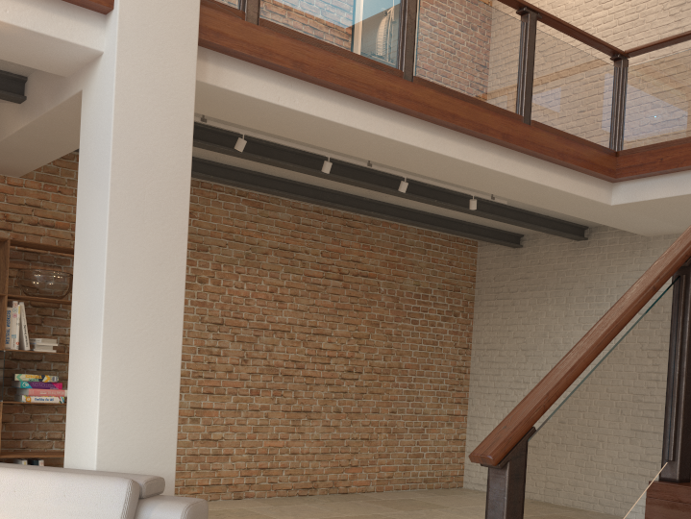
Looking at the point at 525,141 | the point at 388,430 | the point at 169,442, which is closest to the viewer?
the point at 169,442

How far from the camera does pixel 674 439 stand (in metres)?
3.20

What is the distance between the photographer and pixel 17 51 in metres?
4.66

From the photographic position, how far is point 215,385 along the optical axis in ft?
26.3

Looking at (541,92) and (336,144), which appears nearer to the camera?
(336,144)

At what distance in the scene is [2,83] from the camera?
5.56 metres

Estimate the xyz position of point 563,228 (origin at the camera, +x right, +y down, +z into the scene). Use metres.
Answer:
(2.30, -0.32, 8.93)

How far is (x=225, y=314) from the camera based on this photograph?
26.8ft

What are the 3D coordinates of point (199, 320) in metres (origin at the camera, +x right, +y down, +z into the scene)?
(-1.38, 0.58, 7.99)

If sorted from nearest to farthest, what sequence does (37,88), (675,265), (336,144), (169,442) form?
(675,265), (169,442), (37,88), (336,144)

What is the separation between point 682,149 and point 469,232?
118 inches

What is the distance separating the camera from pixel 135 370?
4.35 m

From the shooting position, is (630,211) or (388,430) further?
(388,430)

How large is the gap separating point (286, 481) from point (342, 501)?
0.61 meters

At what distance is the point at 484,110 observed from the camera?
20.3 ft

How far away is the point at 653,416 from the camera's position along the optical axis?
10.3ft

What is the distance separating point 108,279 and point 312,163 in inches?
116

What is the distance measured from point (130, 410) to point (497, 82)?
12.1 ft

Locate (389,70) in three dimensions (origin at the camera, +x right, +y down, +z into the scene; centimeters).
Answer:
(29, -120, 570)

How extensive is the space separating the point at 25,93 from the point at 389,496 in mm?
5456

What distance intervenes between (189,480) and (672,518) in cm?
553

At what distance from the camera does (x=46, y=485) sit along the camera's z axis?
3.73 meters

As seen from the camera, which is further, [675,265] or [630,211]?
[630,211]
